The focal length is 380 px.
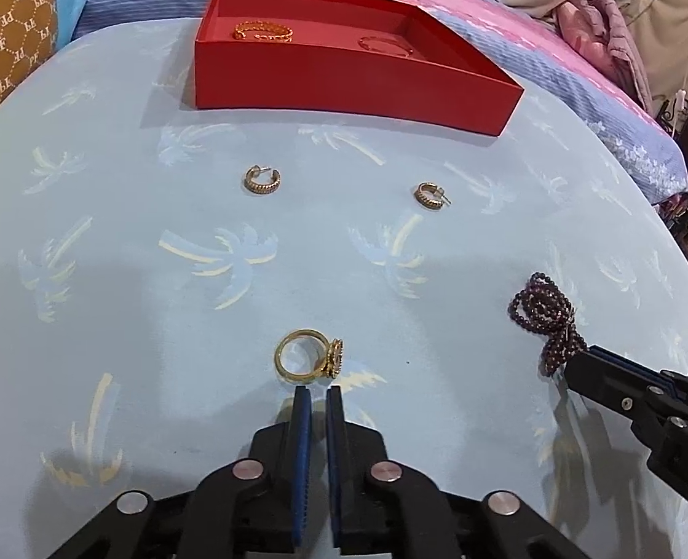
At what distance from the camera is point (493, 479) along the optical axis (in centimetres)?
12.4

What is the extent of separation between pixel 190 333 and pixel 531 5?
1.458 metres

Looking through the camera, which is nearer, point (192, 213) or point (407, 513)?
point (407, 513)

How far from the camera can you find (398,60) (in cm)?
21.5

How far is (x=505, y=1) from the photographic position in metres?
0.953

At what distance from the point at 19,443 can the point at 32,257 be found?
0.084 m

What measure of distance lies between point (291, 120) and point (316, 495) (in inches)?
8.22

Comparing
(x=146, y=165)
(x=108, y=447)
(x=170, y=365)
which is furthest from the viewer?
(x=146, y=165)

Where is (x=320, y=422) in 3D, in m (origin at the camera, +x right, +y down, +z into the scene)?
(-0.008, 0.049, 0.124)

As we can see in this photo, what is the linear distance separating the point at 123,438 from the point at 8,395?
0.053 metres

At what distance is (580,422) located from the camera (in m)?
0.146

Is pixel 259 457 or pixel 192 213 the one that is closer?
pixel 259 457

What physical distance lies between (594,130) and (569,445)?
0.635 meters

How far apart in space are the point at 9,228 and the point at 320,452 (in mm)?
180

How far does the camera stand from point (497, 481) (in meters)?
0.123

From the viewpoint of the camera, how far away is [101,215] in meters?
0.151

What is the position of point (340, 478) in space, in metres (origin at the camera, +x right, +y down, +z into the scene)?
(0.000, 0.044, 0.076)

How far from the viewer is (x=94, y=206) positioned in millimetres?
152

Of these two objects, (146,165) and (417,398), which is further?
(146,165)

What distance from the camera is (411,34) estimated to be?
392mm

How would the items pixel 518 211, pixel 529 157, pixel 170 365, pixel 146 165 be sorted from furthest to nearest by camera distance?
1. pixel 529 157
2. pixel 518 211
3. pixel 146 165
4. pixel 170 365

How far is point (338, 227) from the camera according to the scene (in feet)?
0.584

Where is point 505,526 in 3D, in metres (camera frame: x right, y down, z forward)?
(0.031, 0.046, 0.055)
